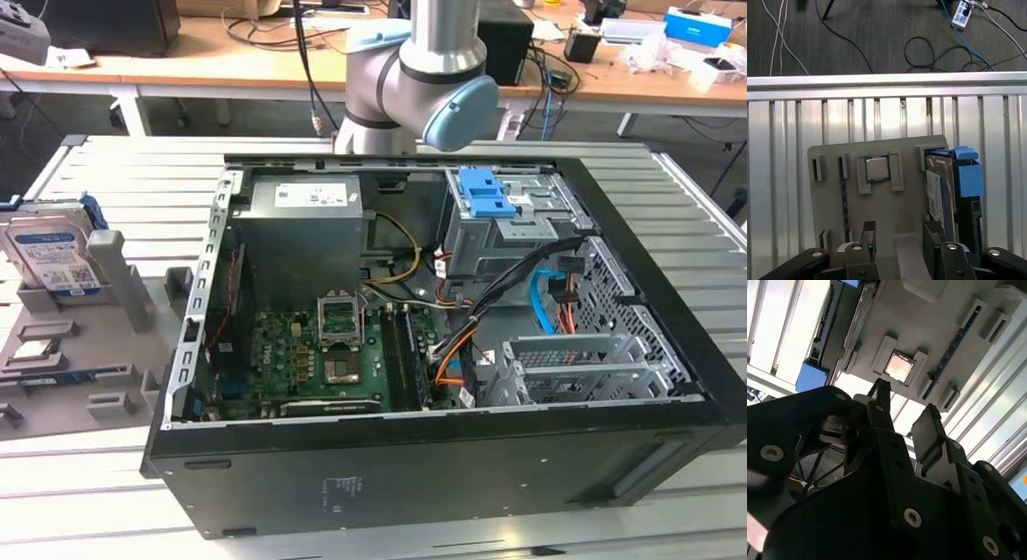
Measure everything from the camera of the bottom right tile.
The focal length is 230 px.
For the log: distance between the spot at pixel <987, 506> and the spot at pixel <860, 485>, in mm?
47
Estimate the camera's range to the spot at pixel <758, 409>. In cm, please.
8.1
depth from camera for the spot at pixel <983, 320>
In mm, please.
290
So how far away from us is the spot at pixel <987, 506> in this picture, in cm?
8.4
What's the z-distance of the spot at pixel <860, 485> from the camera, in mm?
75
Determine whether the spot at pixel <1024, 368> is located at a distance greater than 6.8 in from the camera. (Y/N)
Y
